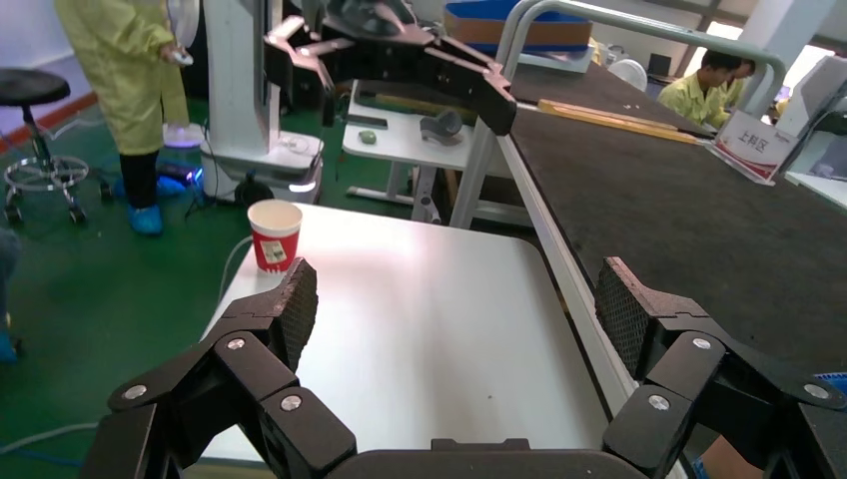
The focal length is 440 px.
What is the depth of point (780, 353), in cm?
44.1
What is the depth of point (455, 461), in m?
0.066
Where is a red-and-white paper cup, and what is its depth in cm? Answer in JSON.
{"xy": [274, 233], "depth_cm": 70.4}
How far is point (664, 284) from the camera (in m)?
0.517
